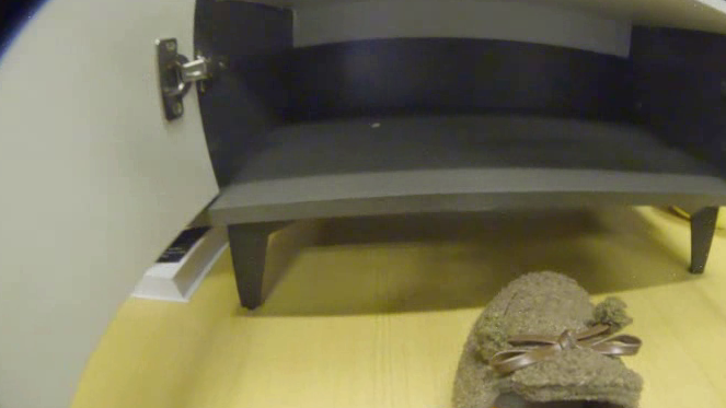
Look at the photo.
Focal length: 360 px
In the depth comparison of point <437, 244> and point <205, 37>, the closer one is point <205, 37>.
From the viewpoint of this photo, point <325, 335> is 11.3 inches away.
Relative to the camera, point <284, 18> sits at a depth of 15.2 inches.
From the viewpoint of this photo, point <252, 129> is 14.6 inches away.
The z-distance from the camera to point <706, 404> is 4.9 inches.
